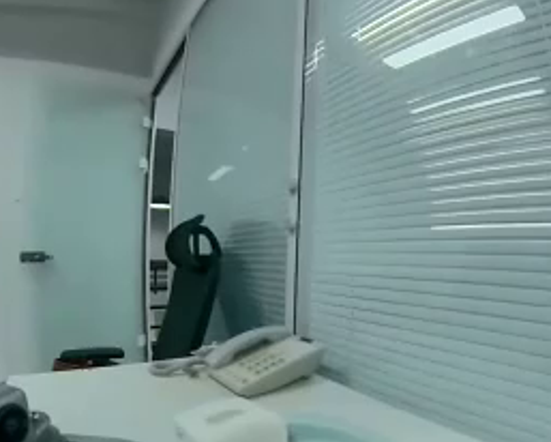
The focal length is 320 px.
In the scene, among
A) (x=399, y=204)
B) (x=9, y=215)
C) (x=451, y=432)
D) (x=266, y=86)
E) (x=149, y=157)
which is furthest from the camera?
(x=149, y=157)

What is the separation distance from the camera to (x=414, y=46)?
1.887 ft

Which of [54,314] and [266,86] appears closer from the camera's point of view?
[266,86]

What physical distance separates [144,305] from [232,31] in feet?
6.652

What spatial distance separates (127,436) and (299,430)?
399mm

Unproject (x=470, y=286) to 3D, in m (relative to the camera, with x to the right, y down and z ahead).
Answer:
(0.297, 0.089, 0.434)

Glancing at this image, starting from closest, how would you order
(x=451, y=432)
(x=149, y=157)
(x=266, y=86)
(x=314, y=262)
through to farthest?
(x=451, y=432), (x=314, y=262), (x=266, y=86), (x=149, y=157)

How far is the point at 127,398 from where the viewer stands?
489 mm

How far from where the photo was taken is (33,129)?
2.179m

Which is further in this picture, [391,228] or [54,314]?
[54,314]

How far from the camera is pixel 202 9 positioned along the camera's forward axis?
1.737 m

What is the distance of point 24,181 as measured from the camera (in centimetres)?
210.9

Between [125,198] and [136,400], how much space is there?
2.265 metres

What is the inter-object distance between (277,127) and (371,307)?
0.584 metres

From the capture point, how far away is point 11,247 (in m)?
2.006

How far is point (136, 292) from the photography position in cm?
244.1

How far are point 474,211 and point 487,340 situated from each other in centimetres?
19.6

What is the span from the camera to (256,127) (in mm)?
1048

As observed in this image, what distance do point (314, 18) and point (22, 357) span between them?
2.693 metres

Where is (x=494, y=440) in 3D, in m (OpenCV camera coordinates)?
(0.327, 0.310, 0.342)

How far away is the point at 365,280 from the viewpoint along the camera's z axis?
614 millimetres

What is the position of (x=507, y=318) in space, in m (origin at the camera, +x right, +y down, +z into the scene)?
(0.328, 0.124, 0.376)

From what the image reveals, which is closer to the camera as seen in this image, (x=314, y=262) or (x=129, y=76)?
(x=314, y=262)
